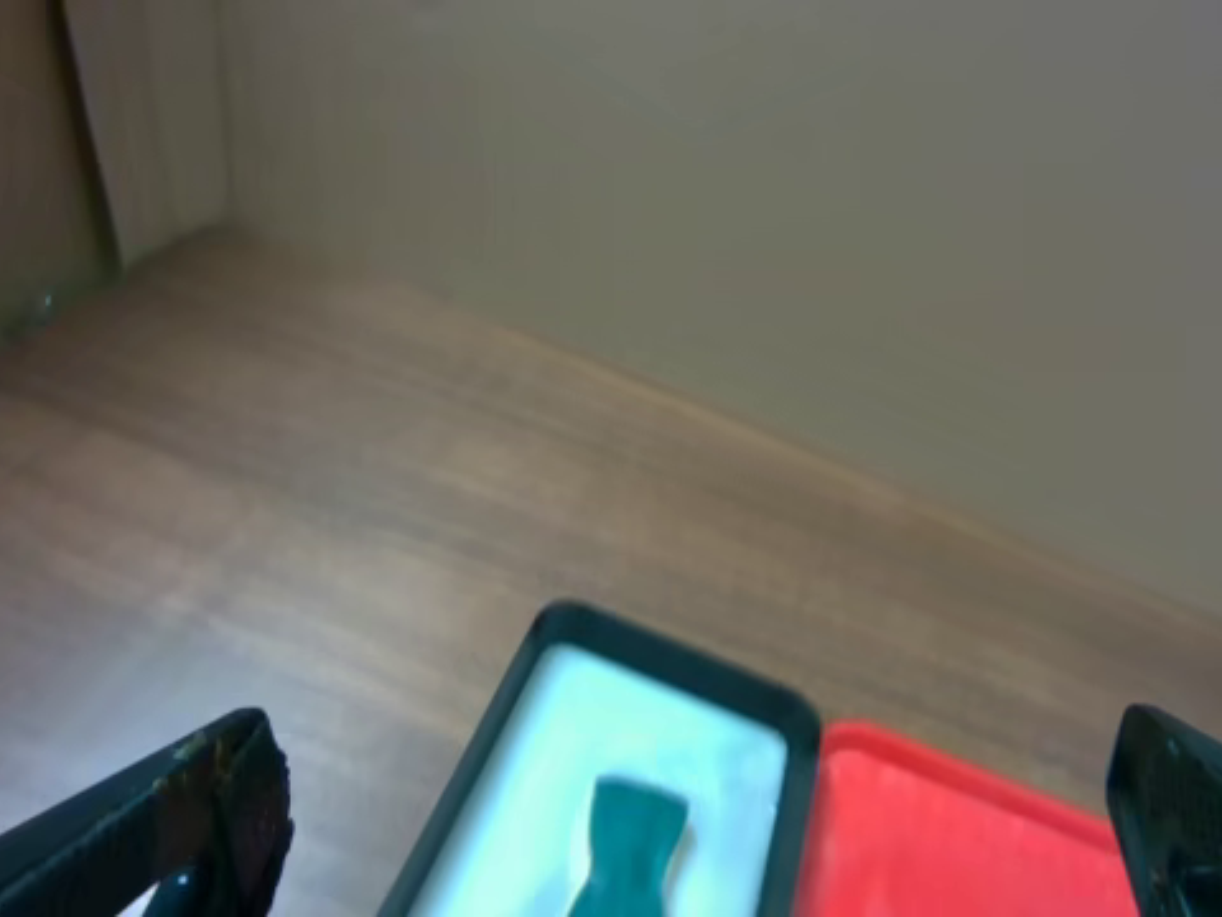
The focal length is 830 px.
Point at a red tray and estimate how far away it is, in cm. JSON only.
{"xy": [933, 841], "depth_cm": 50.8}
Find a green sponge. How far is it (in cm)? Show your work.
Position in the image: (637, 813)
Edges: (588, 845), (668, 862)
Size in pixels = √((668 - 588)² + (862 - 845)²) = 82 px
Actual size ≈ 4.3 cm
Depth = focal length × actual size / size in pixels = 830 × 4.3 / 82 = 43.5 cm
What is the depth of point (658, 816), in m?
0.444
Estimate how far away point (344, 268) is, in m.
0.758
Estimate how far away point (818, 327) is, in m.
0.683
